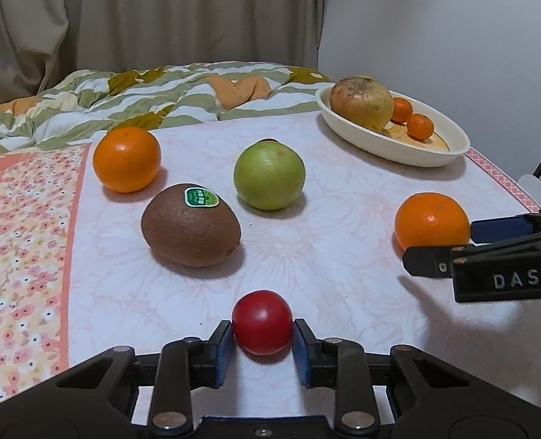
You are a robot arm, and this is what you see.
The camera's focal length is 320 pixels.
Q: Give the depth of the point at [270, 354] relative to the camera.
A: Maybe 14.4 cm.
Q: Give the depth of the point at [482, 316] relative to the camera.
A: Maybe 18.4 cm.
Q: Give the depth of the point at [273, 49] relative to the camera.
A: Maybe 144.2 cm.
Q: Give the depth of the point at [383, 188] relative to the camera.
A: Maybe 28.7 cm.
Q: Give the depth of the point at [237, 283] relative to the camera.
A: Maybe 19.1 cm.
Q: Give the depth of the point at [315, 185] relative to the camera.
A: Maybe 27.7 cm.
